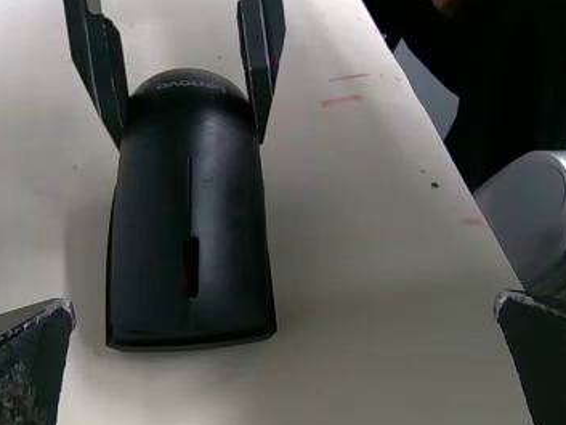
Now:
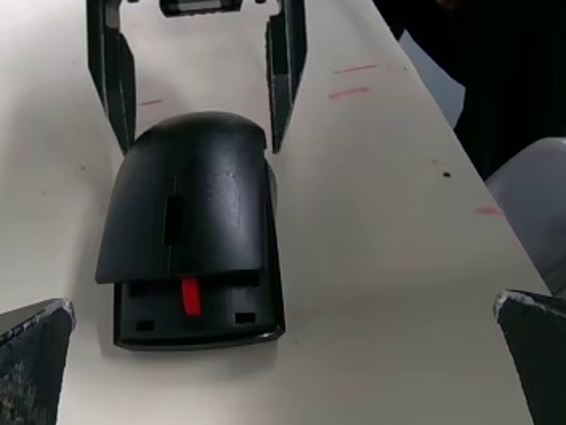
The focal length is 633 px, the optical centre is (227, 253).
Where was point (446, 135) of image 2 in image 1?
[436, 145]
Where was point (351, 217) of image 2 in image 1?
[341, 224]
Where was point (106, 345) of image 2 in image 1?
[97, 345]
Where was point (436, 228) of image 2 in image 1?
[424, 237]
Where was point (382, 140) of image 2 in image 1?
[373, 148]
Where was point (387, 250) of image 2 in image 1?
[375, 258]
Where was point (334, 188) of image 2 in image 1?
[324, 195]
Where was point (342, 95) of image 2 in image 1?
[335, 103]
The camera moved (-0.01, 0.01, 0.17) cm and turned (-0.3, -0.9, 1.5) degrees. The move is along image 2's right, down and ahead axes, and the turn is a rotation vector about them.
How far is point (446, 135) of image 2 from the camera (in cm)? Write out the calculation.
Match in image 1: (436, 145)
Lens distortion: small
With the camera's turn undone = (436, 145) rotated by (0.3, 0.9, -1.5) degrees = (444, 135)
Shift in x = 444 - 446 = -2 px, too small to triangulate
Depth by eye ≈ 28.3 cm
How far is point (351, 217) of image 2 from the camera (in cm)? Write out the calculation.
Match in image 1: (341, 224)
Lens distortion: small
With the camera's turn undone = (341, 224) rotated by (0.3, 0.9, -1.5) degrees = (350, 217)
Shift in x = 350 - 351 = -1 px, too small to triangulate
Depth by eye ≈ 25.6 cm
